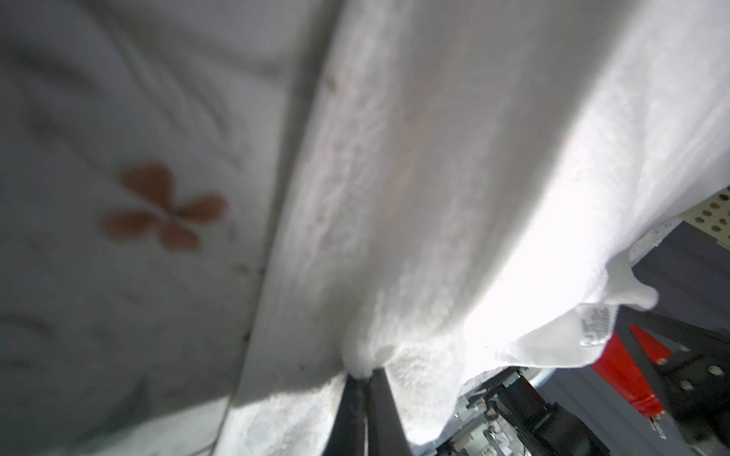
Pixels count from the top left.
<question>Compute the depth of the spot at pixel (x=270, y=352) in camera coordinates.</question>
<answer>approx. 6.9 cm</answer>
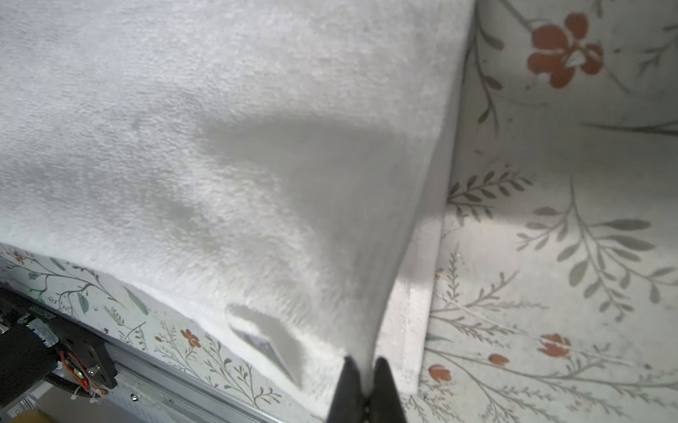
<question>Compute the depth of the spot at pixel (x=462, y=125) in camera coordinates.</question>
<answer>approx. 10.5 cm</answer>
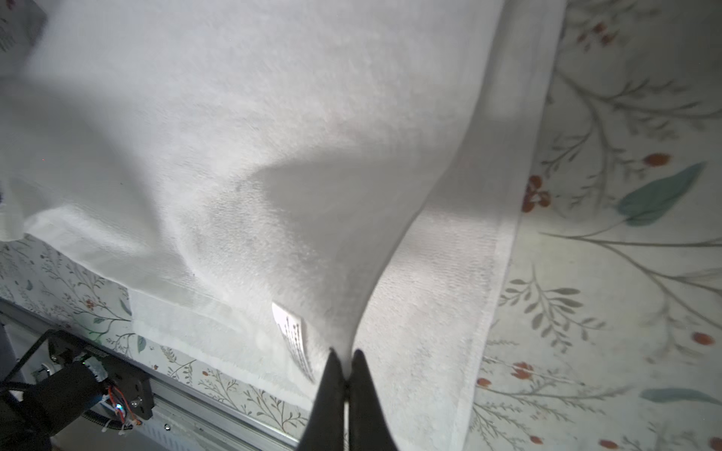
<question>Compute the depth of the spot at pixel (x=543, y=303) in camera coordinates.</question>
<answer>approx. 14.4 cm</answer>
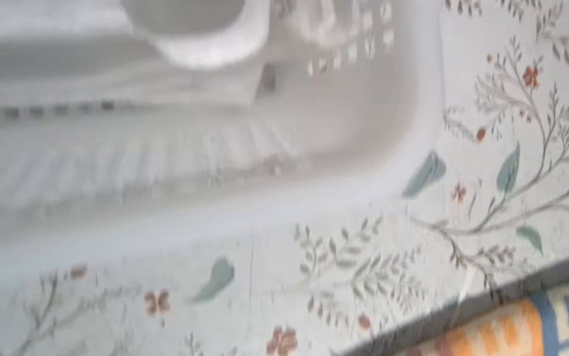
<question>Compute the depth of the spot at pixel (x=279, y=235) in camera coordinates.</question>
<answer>approx. 27.9 cm</answer>
